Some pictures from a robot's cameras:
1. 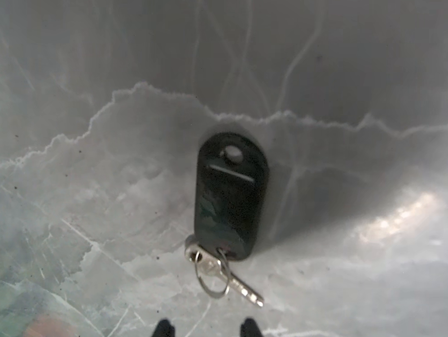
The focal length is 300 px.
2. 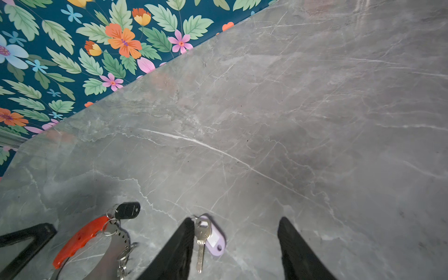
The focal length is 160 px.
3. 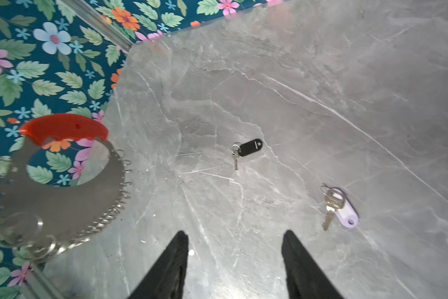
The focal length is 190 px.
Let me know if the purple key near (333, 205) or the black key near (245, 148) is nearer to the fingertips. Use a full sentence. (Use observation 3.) For the purple key near (333, 205) versus the black key near (245, 148), the item nearer the tool tip is the purple key.
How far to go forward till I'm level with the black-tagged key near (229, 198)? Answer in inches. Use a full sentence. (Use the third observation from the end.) Only counting the approach direction, the black-tagged key near (229, 198) is forward of the fingertip plane by 0.7 inches.
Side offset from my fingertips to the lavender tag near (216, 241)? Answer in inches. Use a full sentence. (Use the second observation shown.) Lining my fingers up with the lavender tag near (216, 241) takes a sideways move of 0.8 inches to the left.
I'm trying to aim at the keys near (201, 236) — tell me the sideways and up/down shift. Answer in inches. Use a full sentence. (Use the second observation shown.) To center the keys near (201, 236) on the tool axis, the gripper moves 1.5 inches to the left and 4.1 inches down.
